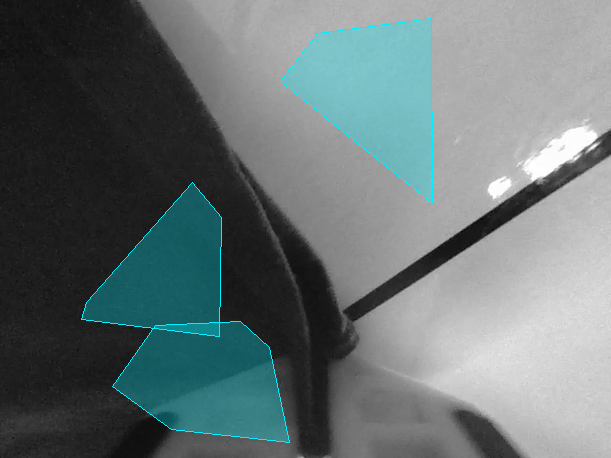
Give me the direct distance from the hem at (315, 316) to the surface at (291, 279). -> 1.2 cm
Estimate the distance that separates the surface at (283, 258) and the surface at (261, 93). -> 3.1 cm
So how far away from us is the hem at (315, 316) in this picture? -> 8.1 cm
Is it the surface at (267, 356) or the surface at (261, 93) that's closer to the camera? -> The surface at (261, 93)
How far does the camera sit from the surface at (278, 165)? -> 6.8 cm
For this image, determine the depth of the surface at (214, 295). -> 8.0 cm
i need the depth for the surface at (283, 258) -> 7.4 cm
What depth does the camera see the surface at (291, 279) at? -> 7.6 cm
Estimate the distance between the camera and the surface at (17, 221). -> 7.5 cm
